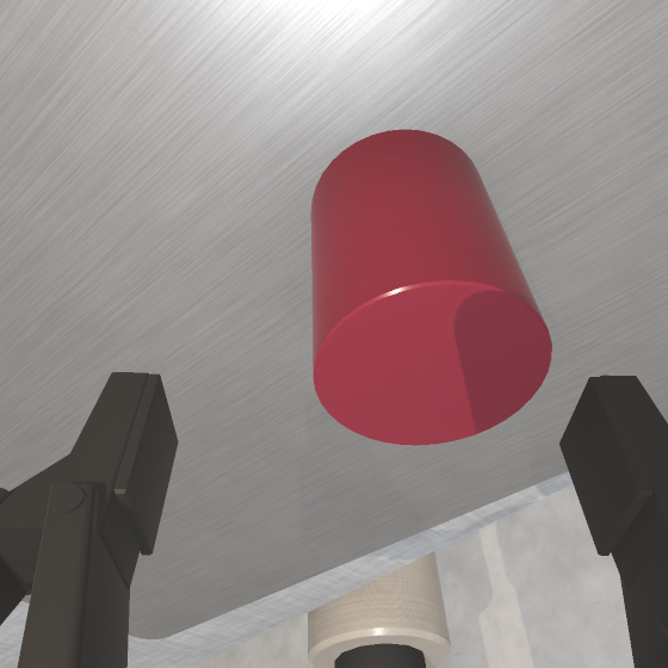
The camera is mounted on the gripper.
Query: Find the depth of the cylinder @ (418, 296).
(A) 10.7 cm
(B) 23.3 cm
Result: A
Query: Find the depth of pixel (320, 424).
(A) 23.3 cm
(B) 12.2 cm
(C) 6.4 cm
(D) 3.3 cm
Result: A
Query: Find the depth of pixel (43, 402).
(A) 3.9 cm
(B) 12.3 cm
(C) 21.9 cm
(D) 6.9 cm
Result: C
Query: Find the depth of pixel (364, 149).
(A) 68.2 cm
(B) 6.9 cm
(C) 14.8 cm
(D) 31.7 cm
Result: C
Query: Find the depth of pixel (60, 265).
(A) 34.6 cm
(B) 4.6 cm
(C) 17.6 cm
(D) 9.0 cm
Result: C
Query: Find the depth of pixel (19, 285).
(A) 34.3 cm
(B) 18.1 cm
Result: B
